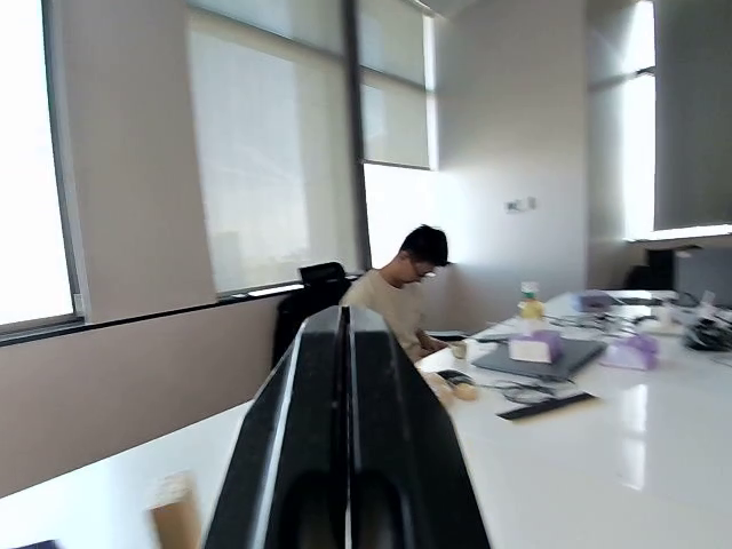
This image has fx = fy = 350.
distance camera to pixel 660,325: 40.5 inches.
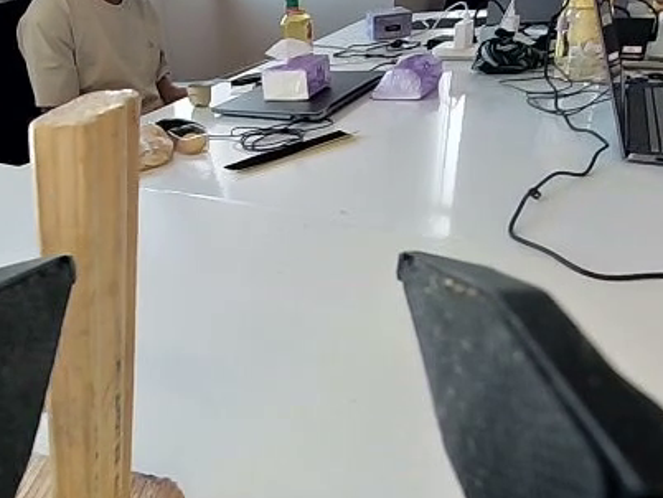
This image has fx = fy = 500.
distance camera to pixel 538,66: 41.7 inches.
